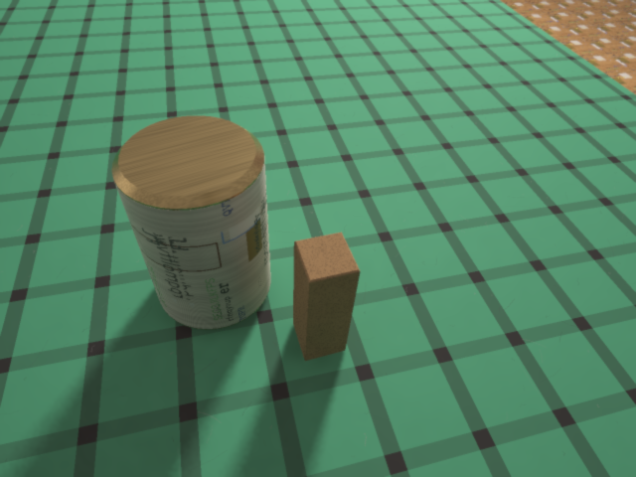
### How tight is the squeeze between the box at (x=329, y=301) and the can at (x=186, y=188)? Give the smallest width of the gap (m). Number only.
0.02

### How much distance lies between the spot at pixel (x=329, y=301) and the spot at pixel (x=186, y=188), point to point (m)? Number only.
0.09

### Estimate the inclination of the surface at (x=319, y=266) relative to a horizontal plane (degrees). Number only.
0

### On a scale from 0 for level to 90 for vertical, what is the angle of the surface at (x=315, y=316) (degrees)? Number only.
90

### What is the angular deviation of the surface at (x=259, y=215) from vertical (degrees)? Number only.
0

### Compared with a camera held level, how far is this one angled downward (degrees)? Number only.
47

